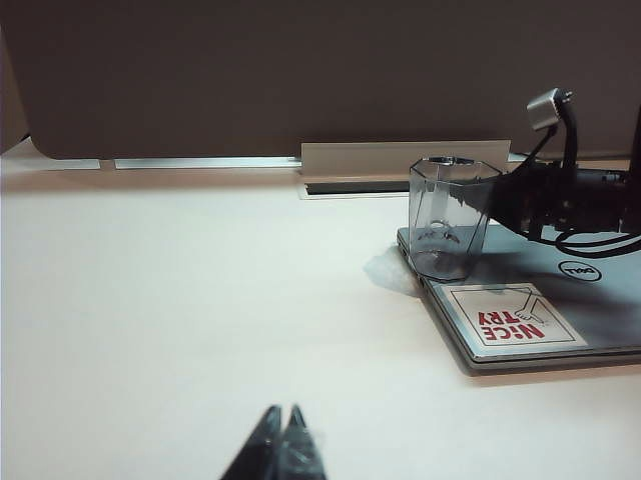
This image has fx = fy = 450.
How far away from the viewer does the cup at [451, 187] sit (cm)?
41.0

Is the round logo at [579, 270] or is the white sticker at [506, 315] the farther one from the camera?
round logo

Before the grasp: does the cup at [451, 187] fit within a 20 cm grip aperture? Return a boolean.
True

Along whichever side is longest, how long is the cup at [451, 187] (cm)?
12.0

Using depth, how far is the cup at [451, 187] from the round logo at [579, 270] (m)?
0.174

